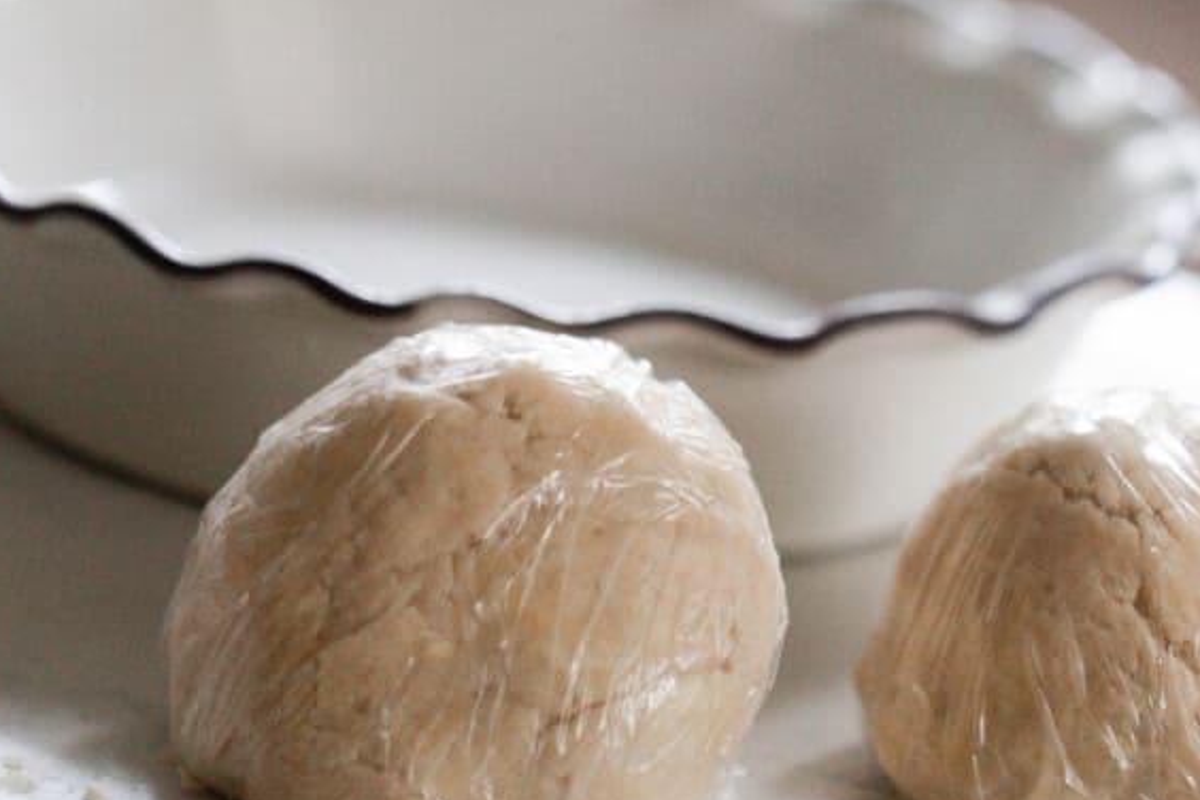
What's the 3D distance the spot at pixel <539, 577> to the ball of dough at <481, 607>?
1.1 cm
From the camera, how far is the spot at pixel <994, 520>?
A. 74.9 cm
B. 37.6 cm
A
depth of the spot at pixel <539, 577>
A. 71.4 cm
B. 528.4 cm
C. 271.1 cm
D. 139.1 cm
A
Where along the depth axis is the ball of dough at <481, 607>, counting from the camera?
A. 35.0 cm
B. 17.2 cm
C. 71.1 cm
C
